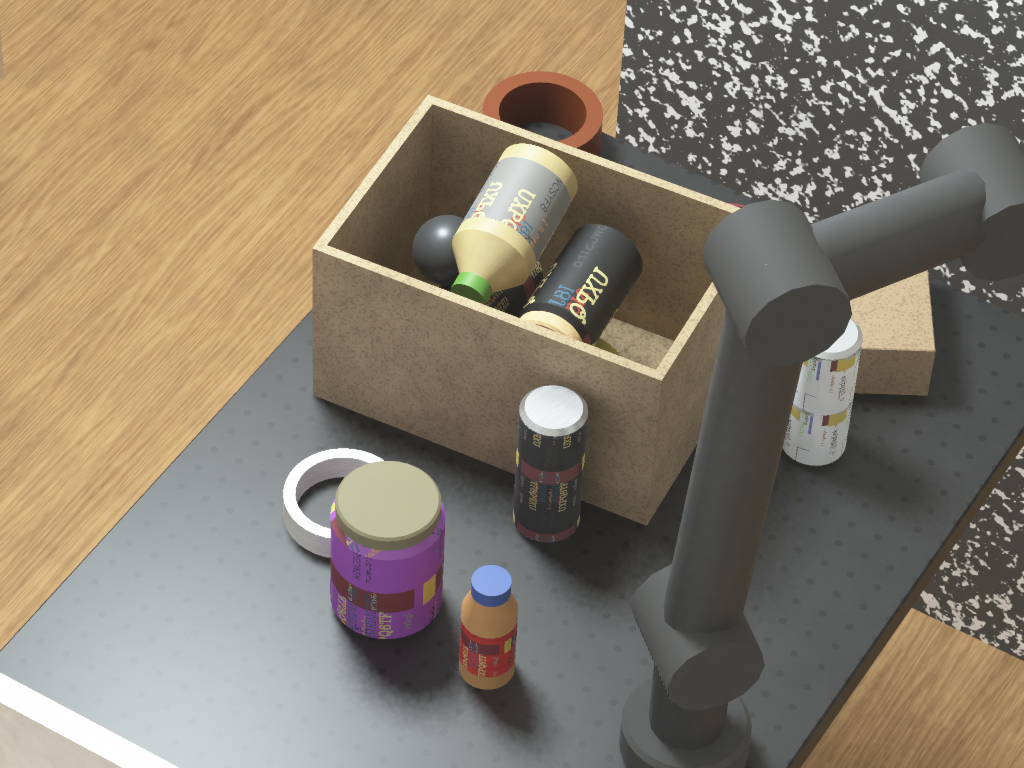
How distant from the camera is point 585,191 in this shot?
2926 mm

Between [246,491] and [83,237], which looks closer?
[246,491]

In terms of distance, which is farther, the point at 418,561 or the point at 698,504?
the point at 418,561

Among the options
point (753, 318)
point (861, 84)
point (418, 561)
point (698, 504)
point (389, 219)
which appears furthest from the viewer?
point (861, 84)

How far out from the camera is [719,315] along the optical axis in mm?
2840

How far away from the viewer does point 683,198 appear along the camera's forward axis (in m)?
2.880

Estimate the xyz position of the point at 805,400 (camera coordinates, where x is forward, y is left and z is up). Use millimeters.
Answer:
(2858, -232, -13)

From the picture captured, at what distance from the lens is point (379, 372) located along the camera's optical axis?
2.888m

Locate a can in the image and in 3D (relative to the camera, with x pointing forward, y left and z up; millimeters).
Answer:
(550,463), at (2775, -30, -61)

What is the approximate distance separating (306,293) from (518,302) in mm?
1104

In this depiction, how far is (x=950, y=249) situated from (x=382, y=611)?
1.859 feet

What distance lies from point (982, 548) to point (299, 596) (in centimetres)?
104.0

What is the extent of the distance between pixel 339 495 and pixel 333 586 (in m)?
0.088

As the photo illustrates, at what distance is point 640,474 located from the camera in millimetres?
2826

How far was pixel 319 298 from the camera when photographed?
2.860m

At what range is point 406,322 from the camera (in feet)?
9.288

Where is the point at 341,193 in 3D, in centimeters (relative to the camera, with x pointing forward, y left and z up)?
(412.7, 19.5, 21.8)

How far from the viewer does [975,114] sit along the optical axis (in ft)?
10.662
